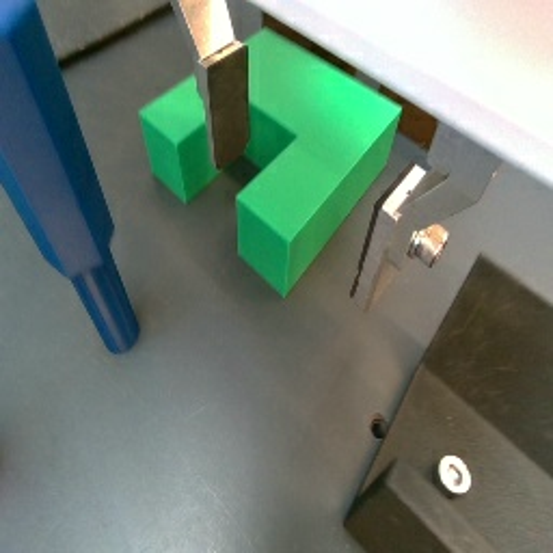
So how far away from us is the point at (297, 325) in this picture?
0.153 metres from the camera.

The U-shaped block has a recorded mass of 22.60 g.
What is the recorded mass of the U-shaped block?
The recorded mass of the U-shaped block is 22.60 g.

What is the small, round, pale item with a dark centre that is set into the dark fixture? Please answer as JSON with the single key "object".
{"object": "screw"}

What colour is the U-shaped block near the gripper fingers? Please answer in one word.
Green

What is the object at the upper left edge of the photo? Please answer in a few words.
A blue peg-like tool

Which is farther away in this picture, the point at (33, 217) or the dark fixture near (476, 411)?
My answer is the dark fixture near (476, 411).

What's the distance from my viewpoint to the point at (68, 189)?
The depth is 0.089 metres.

